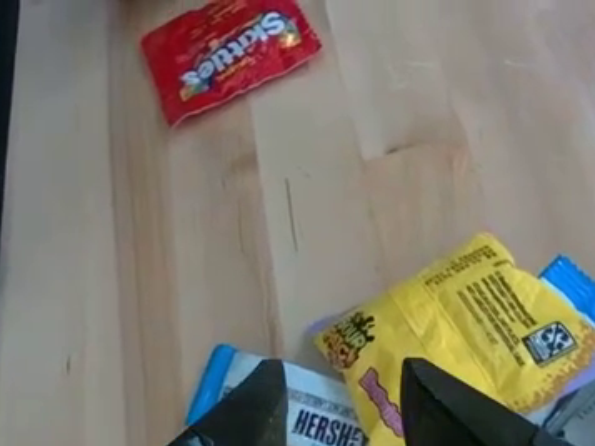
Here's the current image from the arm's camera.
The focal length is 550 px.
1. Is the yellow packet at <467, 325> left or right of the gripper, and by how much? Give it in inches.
Right 1.5 inches.
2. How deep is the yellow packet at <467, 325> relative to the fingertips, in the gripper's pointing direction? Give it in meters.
Roughly 0.057 meters.
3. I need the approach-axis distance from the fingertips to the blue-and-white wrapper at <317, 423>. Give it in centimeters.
Roughly 5.9 centimeters.
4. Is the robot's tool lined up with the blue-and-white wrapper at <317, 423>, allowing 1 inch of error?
No.
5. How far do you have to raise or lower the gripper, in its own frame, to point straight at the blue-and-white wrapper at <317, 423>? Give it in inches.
Down 1.9 inches.
